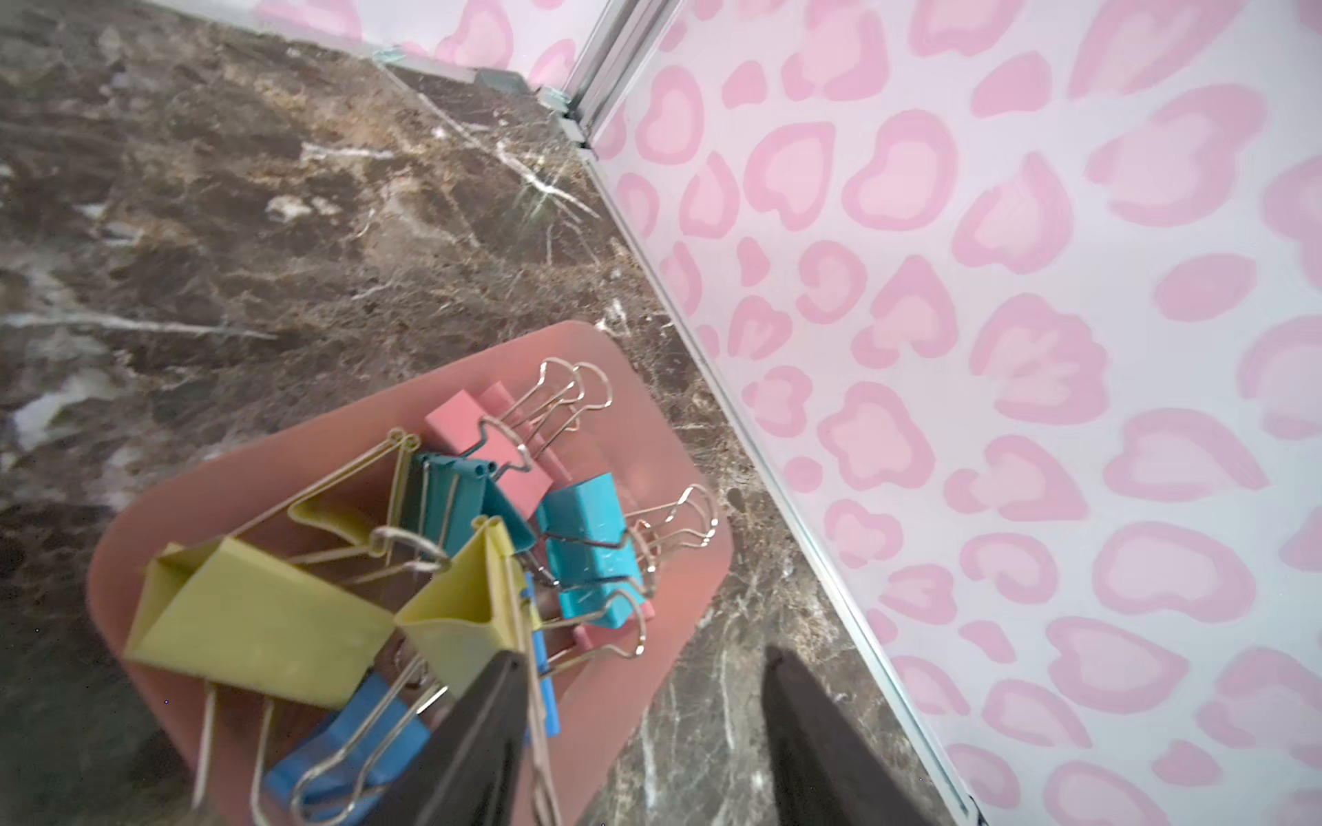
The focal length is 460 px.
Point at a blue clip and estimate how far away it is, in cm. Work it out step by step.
Pixel: (603, 552)
Edges: (550, 568), (633, 544)
Size in the image = √((633 − 550)² + (568 − 544)²) = 86 px
Actual size ≈ 3.5 cm
Distance from the camera = focal length × actual size ÷ size in the image = 460 × 3.5 ÷ 86 = 18.7 cm
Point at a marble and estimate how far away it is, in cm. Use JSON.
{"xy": [277, 230], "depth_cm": 19.0}
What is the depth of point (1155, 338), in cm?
26.9
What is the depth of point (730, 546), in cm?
24.6
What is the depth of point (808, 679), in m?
0.080
